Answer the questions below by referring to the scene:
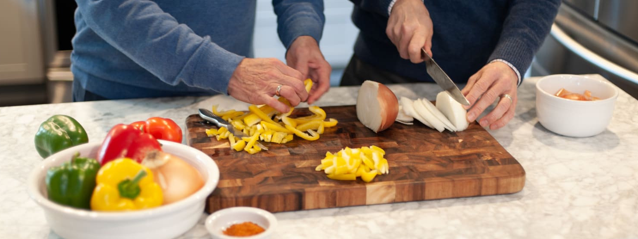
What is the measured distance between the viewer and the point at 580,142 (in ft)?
4.47

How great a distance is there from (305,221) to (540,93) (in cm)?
70

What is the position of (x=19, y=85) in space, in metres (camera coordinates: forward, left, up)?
(3.56, 1.76, 0.20)

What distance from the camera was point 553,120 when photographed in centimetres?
139

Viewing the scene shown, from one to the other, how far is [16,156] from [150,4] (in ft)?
1.39

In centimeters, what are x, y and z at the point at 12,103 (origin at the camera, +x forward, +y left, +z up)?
(349, 177, 9)

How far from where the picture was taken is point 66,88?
3110 millimetres

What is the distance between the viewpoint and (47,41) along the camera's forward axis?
3161 mm

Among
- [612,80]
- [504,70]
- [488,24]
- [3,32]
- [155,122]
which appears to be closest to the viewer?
[155,122]

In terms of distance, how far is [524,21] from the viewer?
5.11ft

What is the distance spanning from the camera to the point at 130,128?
963 mm

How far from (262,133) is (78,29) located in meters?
0.67

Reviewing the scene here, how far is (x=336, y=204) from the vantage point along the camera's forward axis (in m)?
1.06

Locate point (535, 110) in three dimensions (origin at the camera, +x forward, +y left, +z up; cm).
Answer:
(158, -57, 2)

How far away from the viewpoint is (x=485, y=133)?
133cm

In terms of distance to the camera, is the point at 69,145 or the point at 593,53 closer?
the point at 69,145

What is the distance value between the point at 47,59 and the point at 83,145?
244 cm

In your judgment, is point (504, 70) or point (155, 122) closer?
point (155, 122)

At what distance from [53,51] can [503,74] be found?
101 inches

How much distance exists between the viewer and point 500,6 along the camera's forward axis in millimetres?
1718

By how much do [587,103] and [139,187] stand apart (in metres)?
0.98

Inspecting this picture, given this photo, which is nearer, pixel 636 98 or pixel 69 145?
pixel 69 145

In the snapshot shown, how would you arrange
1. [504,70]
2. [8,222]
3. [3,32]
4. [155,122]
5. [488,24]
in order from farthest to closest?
[3,32], [488,24], [504,70], [155,122], [8,222]
